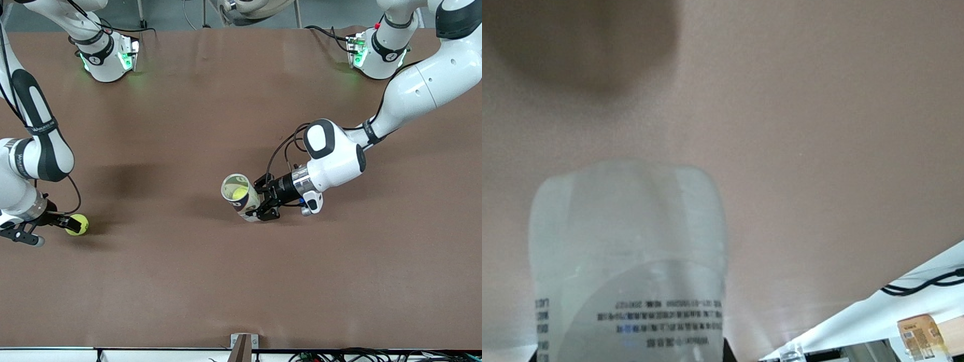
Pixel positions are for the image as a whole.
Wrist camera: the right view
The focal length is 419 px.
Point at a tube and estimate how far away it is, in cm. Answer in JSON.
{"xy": [627, 294], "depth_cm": 11.0}
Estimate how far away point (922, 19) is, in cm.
17.1
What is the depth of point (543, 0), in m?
0.14
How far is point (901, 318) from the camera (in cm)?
104.8
